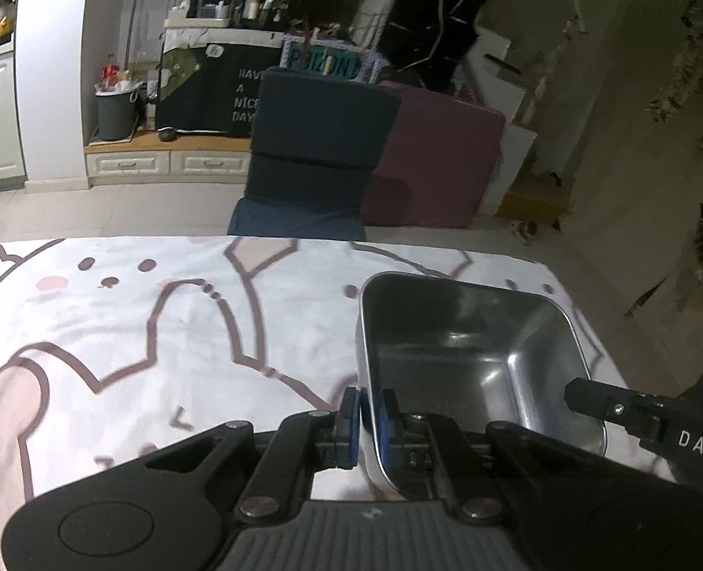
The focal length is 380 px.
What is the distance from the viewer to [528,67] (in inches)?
68.05

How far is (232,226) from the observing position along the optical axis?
3.437 feet

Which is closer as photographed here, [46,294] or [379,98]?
[46,294]

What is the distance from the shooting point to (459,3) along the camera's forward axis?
138.7 cm

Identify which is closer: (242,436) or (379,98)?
(242,436)

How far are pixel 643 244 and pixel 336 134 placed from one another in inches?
87.28

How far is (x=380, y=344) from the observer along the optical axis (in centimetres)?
19.1

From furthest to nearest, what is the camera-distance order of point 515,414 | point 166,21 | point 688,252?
point 688,252 → point 166,21 → point 515,414

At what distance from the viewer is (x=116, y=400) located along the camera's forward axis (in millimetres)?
292

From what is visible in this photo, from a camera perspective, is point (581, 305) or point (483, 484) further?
point (581, 305)

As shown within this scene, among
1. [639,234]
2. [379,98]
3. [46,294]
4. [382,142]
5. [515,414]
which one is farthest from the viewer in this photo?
[639,234]

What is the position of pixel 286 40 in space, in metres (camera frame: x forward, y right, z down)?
(1.493, -0.318, -1.161)

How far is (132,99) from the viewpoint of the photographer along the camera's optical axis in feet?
5.025

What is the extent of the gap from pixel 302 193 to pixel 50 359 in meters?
0.928

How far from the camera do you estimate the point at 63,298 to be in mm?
350

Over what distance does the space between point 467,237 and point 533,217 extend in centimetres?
79.2

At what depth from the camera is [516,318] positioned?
19.9 centimetres

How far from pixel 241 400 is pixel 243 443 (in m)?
0.270

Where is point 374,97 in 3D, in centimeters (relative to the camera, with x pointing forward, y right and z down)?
(93.3, 5.6, -51.1)

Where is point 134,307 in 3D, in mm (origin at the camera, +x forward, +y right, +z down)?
(372, -243, 21)

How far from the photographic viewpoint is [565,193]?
267.8 cm

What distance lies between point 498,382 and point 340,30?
2099 millimetres

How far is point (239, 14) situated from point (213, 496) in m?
1.986
